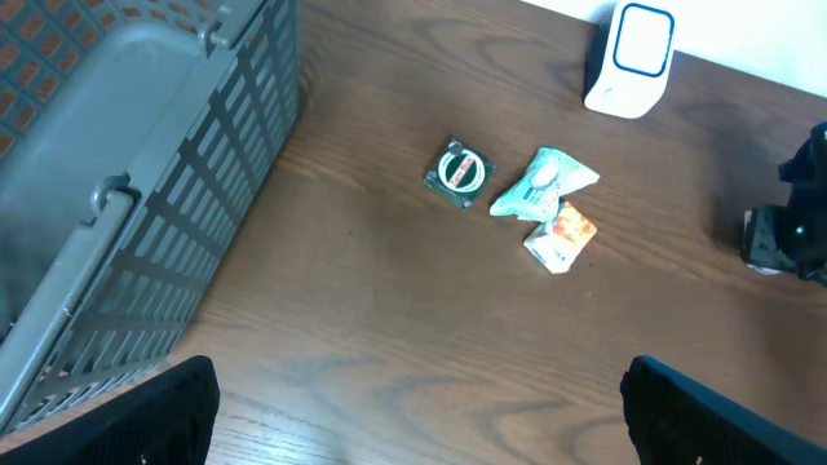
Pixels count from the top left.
I need the distance from the fingertips to the packet at (558, 175).
Options: 62.3 inches | 117.5 inches | 33.1 inches | 17.5 inches
Answer:
17.5 inches
